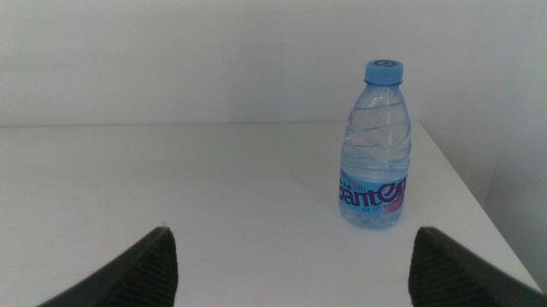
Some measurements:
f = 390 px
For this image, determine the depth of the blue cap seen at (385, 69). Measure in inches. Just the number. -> 13.1
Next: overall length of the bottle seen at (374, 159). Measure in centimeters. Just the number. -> 16.7
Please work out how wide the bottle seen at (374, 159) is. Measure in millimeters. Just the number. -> 61
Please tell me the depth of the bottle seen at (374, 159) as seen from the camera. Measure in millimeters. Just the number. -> 363
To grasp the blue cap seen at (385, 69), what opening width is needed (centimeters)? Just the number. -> 3.1
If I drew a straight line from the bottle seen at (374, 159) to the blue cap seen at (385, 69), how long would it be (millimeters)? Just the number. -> 83
